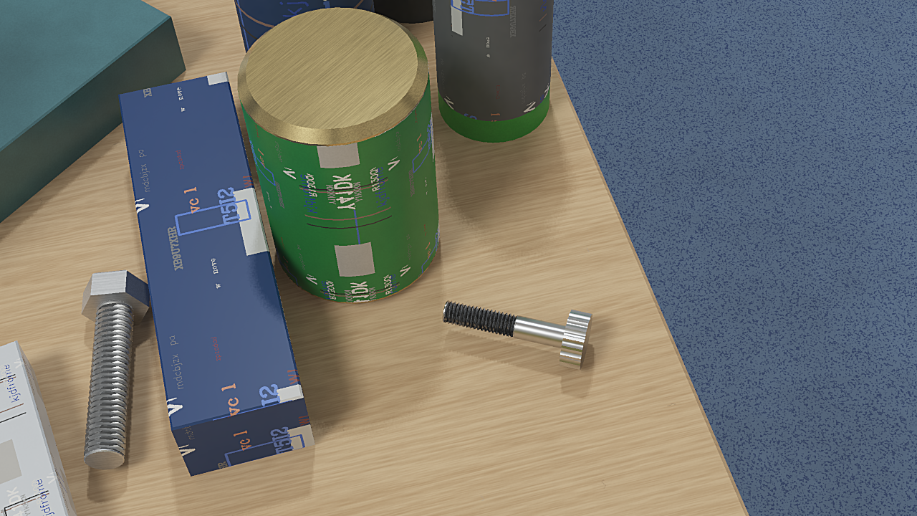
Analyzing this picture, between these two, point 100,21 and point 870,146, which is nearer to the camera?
point 100,21

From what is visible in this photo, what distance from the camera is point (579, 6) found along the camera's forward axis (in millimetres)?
1784

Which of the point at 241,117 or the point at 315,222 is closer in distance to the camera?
the point at 315,222

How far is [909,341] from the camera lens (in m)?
1.431

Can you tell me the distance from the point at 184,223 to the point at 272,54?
0.291 ft

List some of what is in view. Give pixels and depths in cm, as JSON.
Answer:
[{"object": "box", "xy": [211, 279], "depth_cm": 51.3}, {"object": "bolt", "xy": [111, 362], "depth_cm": 51.3}]

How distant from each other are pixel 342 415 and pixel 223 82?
170 millimetres

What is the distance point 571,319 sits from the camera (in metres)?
0.513

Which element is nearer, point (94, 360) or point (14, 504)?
point (14, 504)

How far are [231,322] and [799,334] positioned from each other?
1.059m

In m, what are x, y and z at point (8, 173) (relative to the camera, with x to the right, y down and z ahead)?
(-0.204, -0.038, 0.572)

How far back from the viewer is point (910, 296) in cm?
146.8

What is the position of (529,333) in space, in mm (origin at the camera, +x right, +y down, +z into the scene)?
(29, 31, 521)

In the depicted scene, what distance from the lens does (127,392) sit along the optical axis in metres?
0.510

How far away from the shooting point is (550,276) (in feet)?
1.824

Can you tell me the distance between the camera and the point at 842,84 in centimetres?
167.7

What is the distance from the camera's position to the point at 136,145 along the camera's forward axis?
559 mm

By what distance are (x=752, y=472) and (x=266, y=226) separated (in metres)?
0.892
